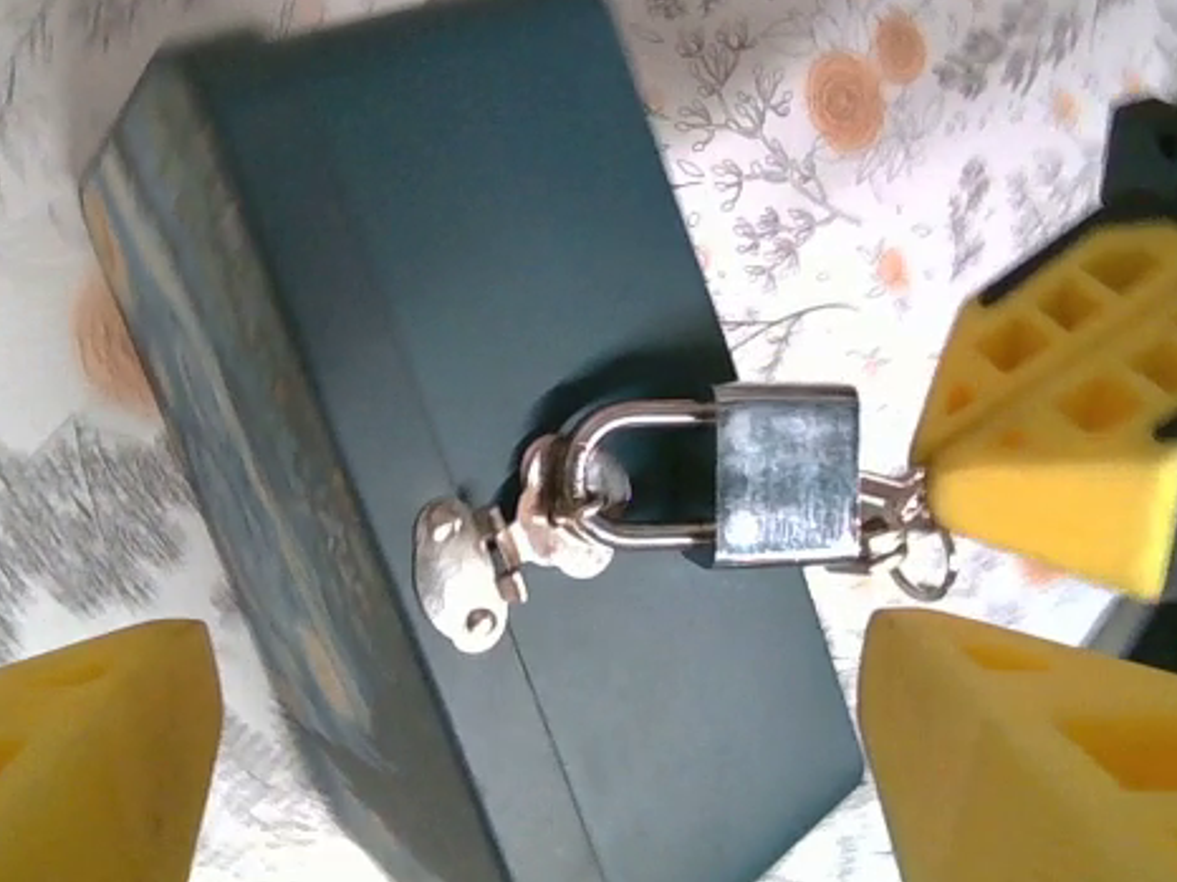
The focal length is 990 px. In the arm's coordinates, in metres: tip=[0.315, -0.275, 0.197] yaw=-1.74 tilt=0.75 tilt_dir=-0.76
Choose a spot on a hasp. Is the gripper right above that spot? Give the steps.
Hasp: at (471, 579)
Where the gripper would land: (346, 579)
Error right in the picture ≈ 0.015 m
Error up in the picture ≈ 0.001 m
Picture right, in the arm's axes = (cos(yaw), sin(yaw)) = (cos(-1.74), sin(-1.74)) = (-0.168, -0.986)
Picture up, in the arm's axes = (-sin(yaw), cos(yaw)) = (0.986, -0.168)
Move = error right × picture right + error up × picture up = 0.015 × (-0.168, -0.986) + 0.001 × (0.986, -0.168) = (-0.002, -0.015) m
New position = tip + move = (0.315, -0.275) + (-0.002, -0.015) = (0.313, -0.290) m
Length of the move = √((-0.002)² + (-0.015)²) = 0.015 m
Lined up (within 0.02 m)? 0.015 < 0.02, so yes
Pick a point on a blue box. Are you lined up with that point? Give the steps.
Blue box: at (438, 350)
Where the gripper would land: (346, 579)
Error right in the picture ≈ 0.010 m
Error up in the picture ≈ 0.034 m
Picture right, in the arm's axes = (cos(yaw), sin(yaw)) = (cos(-1.74), sin(-1.74)) = (-0.168, -0.986)
Picture up, in the arm's axes = (-sin(yaw), cos(yaw)) = (0.986, -0.168)
Move = error right × picture right + error up × picture up = 0.010 × (-0.168, -0.986) + 0.034 × (0.986, -0.168) = (0.032, -0.016) m
New position = tip + move = (0.315, -0.275) + (0.032, -0.016) = (0.347, -0.291) m
Length of the move = √(0.032² + (-0.016)²) = 0.036 m
Lined up (within 0.02 m)? 0.036 ≥ 0.02, so no
